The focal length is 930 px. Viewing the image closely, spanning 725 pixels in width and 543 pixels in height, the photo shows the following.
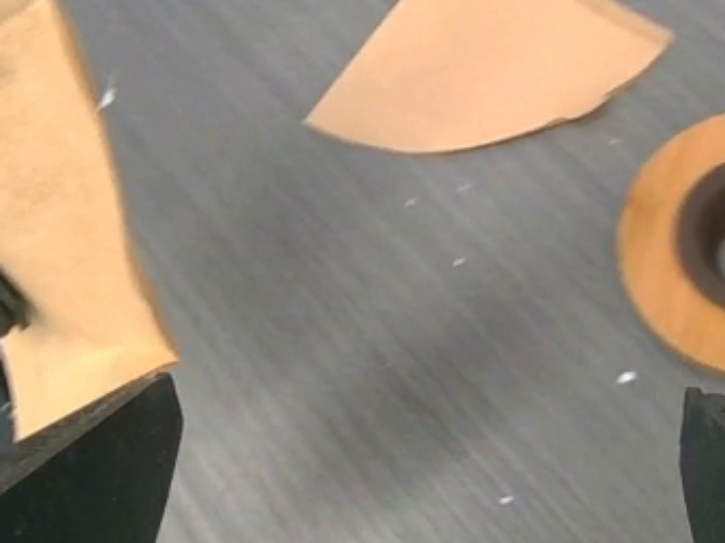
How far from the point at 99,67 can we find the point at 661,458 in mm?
321

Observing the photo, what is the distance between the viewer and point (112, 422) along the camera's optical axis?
0.415 ft

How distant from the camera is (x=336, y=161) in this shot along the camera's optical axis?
401mm

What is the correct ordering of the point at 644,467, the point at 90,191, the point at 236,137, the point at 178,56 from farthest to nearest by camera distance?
the point at 178,56 → the point at 236,137 → the point at 644,467 → the point at 90,191

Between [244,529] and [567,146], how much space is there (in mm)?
197

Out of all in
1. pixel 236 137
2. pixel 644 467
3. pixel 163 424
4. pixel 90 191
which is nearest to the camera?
pixel 163 424

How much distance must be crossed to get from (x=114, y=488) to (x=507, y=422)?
23.1 centimetres

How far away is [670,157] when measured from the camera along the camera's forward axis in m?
0.328

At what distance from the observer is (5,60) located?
17.9 centimetres

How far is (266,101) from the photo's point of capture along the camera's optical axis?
16.72 inches

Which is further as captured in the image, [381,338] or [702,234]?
[381,338]

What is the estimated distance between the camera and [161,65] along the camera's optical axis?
0.452 meters

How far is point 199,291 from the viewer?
401mm

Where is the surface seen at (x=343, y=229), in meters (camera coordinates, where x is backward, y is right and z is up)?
(-0.389, -0.007, 0.017)

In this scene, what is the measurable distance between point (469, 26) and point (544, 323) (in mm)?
140

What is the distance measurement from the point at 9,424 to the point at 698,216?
295 millimetres

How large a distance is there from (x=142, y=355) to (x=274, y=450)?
0.176 meters

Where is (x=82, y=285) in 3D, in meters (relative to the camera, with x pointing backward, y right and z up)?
(-0.195, -0.057, -0.003)

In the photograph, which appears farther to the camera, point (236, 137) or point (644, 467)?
point (236, 137)

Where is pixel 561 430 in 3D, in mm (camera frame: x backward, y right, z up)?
(-330, 73, -58)

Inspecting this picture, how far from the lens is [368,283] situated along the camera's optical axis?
0.376 meters

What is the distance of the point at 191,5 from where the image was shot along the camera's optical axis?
1.506 feet

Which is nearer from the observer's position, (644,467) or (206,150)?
(644,467)
